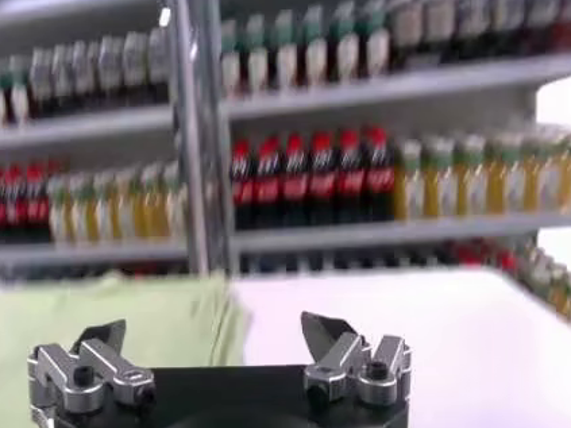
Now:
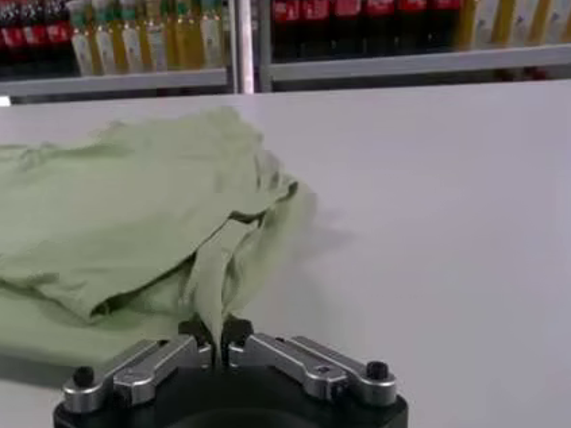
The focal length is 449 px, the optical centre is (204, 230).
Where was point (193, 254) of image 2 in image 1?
out of view
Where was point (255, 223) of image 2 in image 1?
hidden
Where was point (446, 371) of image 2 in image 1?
out of view
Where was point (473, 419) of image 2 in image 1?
out of view
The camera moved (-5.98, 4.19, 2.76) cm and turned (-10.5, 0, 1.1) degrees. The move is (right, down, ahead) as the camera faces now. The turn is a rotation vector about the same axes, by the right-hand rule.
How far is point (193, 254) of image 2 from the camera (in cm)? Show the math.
Same point in image 1: out of view, so can't triangulate
Depth ~ 29.2 cm
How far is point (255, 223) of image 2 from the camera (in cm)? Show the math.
Same point in image 1: hidden, so can't triangulate
Depth ~ 32.0 cm
